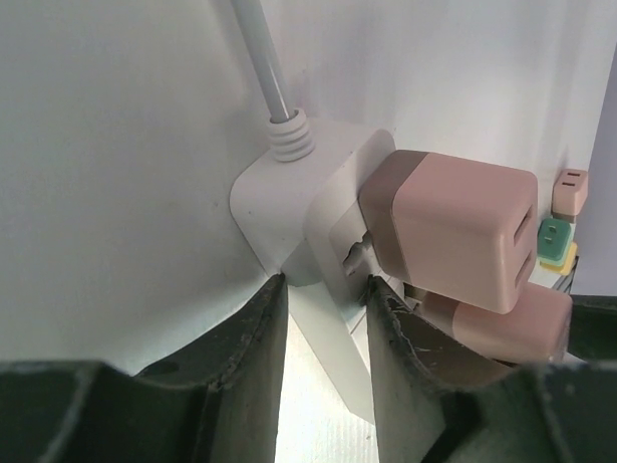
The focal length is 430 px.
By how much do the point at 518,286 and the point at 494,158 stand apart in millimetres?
192

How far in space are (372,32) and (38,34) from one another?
11.5 centimetres

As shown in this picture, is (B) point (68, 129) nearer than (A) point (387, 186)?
Yes

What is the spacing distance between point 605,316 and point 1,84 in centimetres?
17.5

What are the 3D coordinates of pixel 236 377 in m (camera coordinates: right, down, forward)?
(-0.011, 0.022, 0.067)

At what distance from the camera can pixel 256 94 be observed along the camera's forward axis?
0.427 ft

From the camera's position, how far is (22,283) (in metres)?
0.10

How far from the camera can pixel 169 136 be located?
113mm

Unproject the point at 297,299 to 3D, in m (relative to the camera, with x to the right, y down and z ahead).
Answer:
(-0.004, 0.024, 0.152)

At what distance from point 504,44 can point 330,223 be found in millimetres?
210

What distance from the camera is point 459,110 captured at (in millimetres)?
234

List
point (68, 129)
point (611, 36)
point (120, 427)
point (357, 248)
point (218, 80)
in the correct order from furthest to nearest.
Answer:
point (611, 36), point (357, 248), point (218, 80), point (68, 129), point (120, 427)

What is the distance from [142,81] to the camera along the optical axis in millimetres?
104

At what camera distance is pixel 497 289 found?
0.12 meters

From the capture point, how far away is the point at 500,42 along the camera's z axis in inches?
10.01

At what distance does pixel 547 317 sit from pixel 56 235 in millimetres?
140

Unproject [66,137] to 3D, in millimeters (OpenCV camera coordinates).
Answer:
(-52, -20, 95)

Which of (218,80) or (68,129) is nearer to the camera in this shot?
(68,129)

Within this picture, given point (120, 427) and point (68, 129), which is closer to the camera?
point (120, 427)

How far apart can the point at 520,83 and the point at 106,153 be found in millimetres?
290

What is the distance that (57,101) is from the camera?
0.09 m

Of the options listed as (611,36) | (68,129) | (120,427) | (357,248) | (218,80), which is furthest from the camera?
(611,36)

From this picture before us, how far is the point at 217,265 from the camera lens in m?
0.13
